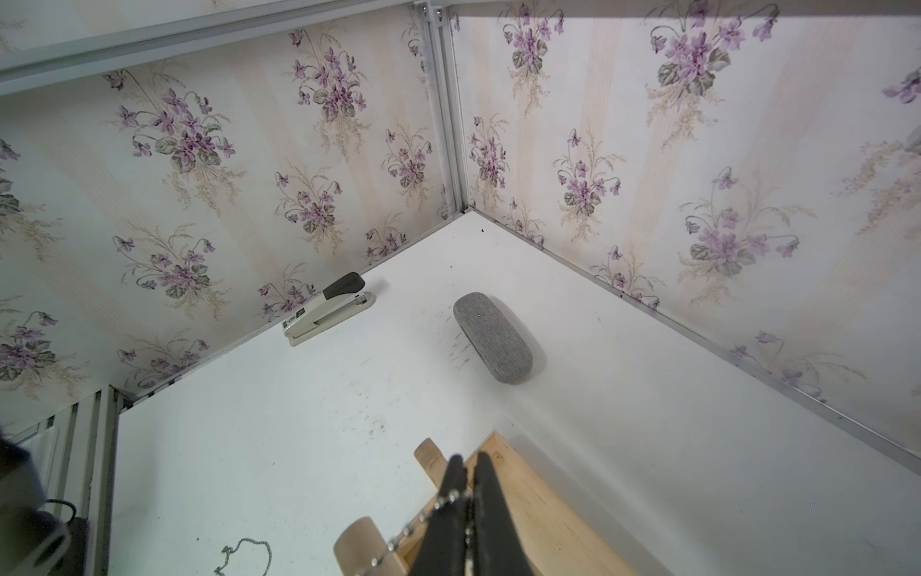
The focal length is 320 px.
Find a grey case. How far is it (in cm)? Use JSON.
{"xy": [503, 351], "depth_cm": 44.2}
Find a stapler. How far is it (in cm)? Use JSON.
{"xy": [343, 301], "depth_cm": 56.0}
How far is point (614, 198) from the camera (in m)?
0.502
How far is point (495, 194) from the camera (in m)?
0.722
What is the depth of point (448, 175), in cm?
77.7
